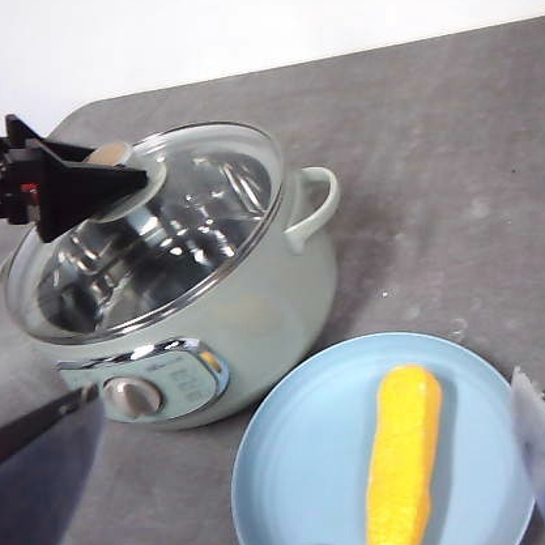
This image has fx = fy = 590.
Where is the light-blue plate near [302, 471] relative to my fingertips, in my own frame (centimetres)? -> left: 0.6, down: 19.7, forward: 22.1
Where is the yellow corn relative to my fingertips, in my own frame (centimetres)? -> right: 5.6, down: 15.5, forward: 17.5
Are my finger tips less than 20 cm off from the sage-green steamer? True or false? -> false
